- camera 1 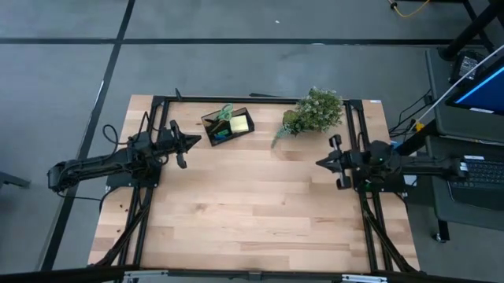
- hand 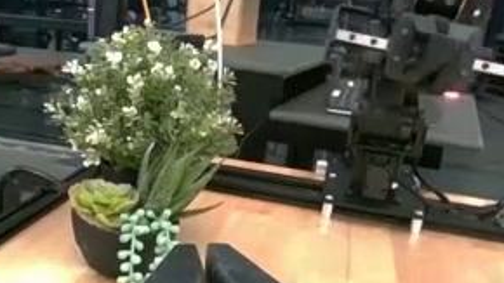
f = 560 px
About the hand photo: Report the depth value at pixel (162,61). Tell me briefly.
About 531 mm from the camera.
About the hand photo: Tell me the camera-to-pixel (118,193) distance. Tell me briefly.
That's 494 mm.
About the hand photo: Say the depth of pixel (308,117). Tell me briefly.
It's 1035 mm away.
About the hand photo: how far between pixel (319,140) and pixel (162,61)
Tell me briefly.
Close to 532 mm.
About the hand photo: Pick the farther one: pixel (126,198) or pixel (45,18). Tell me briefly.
It's pixel (45,18).
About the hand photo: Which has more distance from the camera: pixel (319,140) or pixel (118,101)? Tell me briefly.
It's pixel (319,140).
